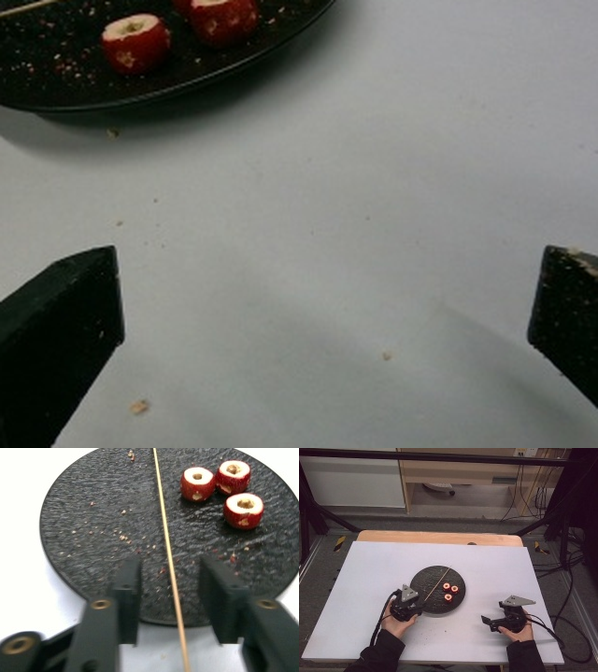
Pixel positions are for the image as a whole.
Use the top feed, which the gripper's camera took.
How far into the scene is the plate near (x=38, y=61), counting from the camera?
I'd say 20.3 cm.
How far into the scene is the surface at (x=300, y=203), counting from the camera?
I'd say 14.9 cm.
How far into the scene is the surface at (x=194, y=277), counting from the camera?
I'd say 13.7 cm.
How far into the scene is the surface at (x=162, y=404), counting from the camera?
I'd say 11.5 cm.
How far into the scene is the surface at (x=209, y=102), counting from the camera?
I'd say 18.9 cm.
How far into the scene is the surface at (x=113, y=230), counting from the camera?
I'd say 15.3 cm.
